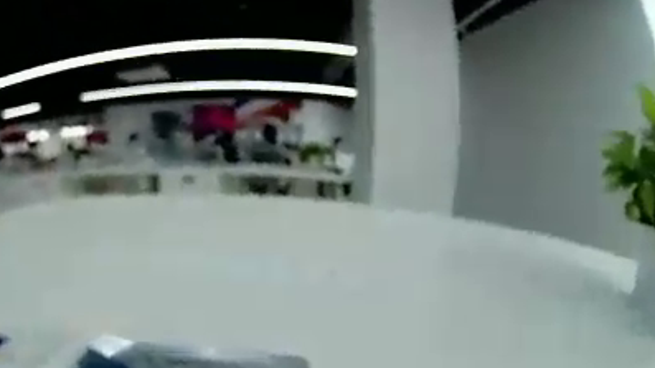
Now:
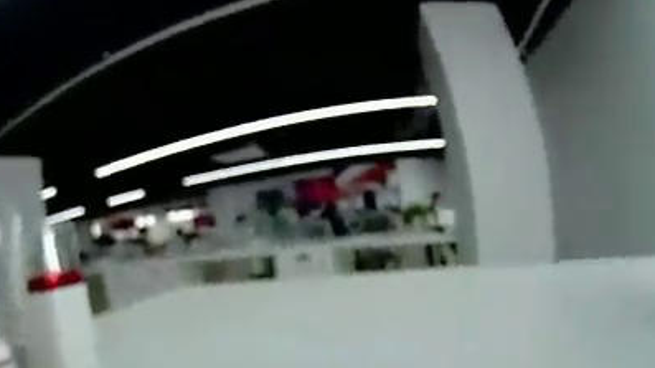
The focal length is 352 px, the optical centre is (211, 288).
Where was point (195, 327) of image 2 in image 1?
[51, 234]
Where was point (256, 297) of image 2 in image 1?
[131, 211]
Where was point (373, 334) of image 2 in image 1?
[233, 249]
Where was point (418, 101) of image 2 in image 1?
[337, 49]
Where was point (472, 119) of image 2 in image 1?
[390, 77]
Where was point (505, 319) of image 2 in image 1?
[386, 254]
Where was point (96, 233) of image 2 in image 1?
out of view
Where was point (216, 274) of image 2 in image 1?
[98, 189]
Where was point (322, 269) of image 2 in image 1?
[207, 190]
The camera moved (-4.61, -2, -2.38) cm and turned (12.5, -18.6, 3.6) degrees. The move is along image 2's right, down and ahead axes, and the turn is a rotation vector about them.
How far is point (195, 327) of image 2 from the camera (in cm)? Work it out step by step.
Same point in image 1: (51, 234)
Lens distortion: too large to triangulate
Estimated depth ≈ 56.3 cm
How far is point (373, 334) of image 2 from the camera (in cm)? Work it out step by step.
Same point in image 1: (233, 249)
Lens distortion: too large to triangulate
Estimated depth ≈ 38.9 cm
